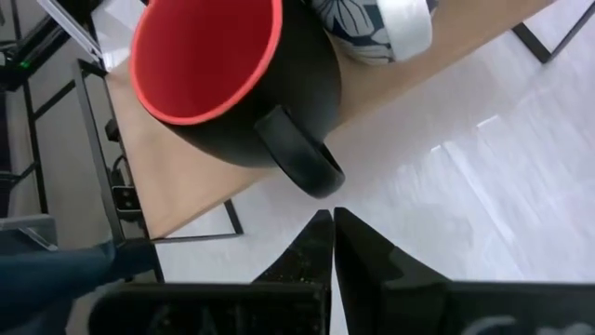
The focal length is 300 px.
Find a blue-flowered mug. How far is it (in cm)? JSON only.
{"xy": [400, 38], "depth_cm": 12.2}
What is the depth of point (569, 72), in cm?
28.8
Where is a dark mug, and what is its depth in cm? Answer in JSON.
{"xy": [195, 71], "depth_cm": 17.4}
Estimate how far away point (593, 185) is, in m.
0.267
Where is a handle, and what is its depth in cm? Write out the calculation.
Position in the image: (304, 159)
Edges: (263, 117), (336, 190)
Size in pixels = √((336 - 263)² + (190 - 117)²) = 103 px
True size ≈ 4.5 cm
Distance from the camera = focal length · true size / size in pixels = 300 · 4.5 / 103 = 13.1 cm
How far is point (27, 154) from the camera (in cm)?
215.5
